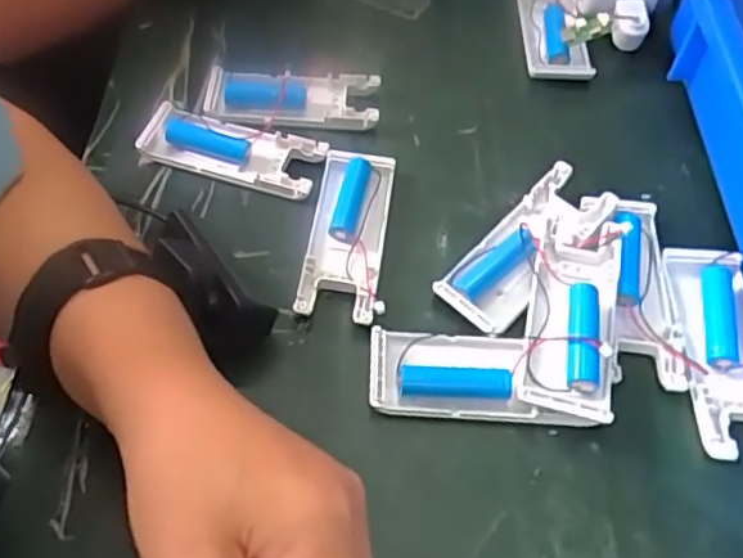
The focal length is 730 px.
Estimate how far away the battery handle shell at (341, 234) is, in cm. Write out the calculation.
Edge pixels: (383, 156), (356, 324)
Real size ≈ 9.0 cm
Size in the image = √((383 − 356)² + (324 − 156)²) = 170 px
Distance from the camera = focal length × real size ÷ size in the image = 730 × 9.0 ÷ 170 = 38.6 cm
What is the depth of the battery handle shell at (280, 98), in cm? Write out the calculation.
Edge pixels: (202, 102), (379, 112)
Real size ≈ 11.0 cm
Size in the image = √((379 − 202)² + (112 − 102)²) = 177 px
Distance from the camera = focal length × real size ÷ size in the image = 730 × 11.0 ÷ 177 = 45.4 cm
